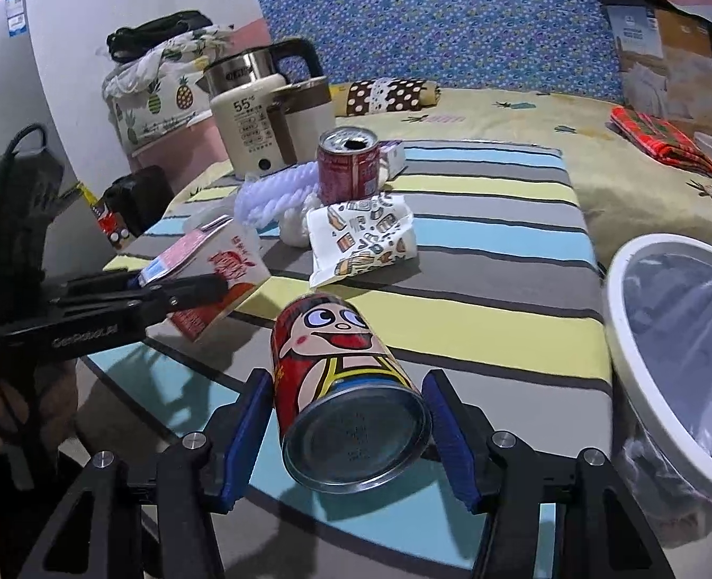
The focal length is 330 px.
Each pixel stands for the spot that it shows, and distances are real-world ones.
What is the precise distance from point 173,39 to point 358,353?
4.411 feet

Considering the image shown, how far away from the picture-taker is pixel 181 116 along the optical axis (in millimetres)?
951

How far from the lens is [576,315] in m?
0.165

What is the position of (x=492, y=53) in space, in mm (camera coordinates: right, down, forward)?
(582, -987, 1013)

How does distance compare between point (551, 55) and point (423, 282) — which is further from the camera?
point (551, 55)

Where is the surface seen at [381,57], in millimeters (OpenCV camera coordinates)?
(124, -1042, 1194)

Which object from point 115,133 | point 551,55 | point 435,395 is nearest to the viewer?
point 435,395

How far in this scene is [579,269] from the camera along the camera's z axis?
0.631 feet

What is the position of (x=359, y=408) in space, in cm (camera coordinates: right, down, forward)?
(0.1, 3.6, 9.4)

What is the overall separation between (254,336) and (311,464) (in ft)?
0.424

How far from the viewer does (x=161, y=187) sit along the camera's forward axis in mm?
1055

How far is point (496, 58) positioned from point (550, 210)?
4.105ft

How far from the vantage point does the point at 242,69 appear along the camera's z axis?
392 millimetres

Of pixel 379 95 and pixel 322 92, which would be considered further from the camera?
pixel 379 95

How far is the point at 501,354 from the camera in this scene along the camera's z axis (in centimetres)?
16.0

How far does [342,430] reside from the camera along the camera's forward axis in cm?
9.4

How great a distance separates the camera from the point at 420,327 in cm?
18.8

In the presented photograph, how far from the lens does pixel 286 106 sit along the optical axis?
38.7cm

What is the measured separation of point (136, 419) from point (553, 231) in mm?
342

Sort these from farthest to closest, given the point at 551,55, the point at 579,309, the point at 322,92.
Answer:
the point at 551,55 > the point at 322,92 > the point at 579,309

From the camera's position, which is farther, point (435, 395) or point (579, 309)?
point (579, 309)

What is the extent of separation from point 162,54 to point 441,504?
1351 millimetres

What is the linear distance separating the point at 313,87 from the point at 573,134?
2.231 feet
